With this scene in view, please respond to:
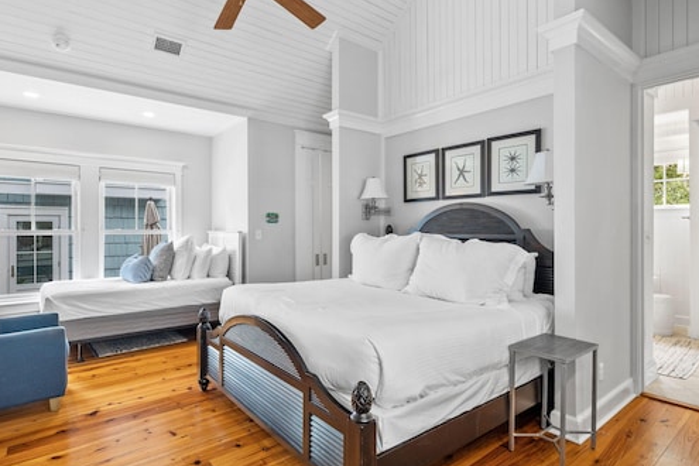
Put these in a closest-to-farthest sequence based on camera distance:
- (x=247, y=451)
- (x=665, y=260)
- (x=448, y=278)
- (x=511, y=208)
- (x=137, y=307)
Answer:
1. (x=247, y=451)
2. (x=448, y=278)
3. (x=511, y=208)
4. (x=137, y=307)
5. (x=665, y=260)

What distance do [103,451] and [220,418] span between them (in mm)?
685

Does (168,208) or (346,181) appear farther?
(168,208)

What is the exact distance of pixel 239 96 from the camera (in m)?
4.73

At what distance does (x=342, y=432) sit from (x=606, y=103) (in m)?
2.67

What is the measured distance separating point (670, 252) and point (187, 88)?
18.9ft

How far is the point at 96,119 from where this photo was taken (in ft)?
16.3

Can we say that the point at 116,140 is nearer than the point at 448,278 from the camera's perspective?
No

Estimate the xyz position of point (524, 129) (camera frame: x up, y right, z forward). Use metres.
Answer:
(0.86, 1.44, 3.48)

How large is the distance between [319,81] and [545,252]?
127 inches

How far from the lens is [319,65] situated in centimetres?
476

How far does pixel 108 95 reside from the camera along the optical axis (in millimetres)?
4102

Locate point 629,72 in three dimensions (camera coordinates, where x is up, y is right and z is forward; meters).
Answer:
(1.16, 2.01, 3.08)

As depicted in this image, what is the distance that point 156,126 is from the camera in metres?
5.35

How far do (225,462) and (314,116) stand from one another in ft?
14.0

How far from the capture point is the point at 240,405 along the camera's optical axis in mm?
2619

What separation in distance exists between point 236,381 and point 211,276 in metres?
2.48

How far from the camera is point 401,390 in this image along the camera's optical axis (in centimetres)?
183

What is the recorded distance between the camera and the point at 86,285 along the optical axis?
4205mm

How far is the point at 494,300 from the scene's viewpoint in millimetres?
2688

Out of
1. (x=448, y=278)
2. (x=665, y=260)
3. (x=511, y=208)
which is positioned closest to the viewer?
(x=448, y=278)

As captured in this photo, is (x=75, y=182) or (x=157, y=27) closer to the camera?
(x=157, y=27)

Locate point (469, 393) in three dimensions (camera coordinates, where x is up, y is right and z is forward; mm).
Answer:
(-834, 619, 2190)
